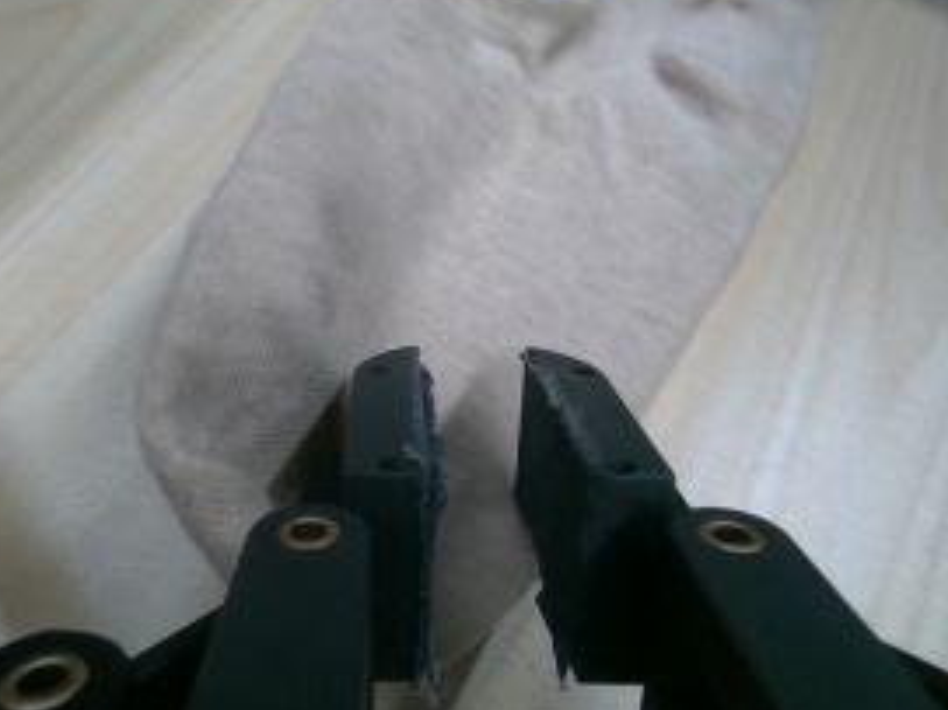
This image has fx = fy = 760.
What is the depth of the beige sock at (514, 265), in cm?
12.9
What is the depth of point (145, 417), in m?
0.100
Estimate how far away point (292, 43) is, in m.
0.151
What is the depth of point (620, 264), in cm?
13.1
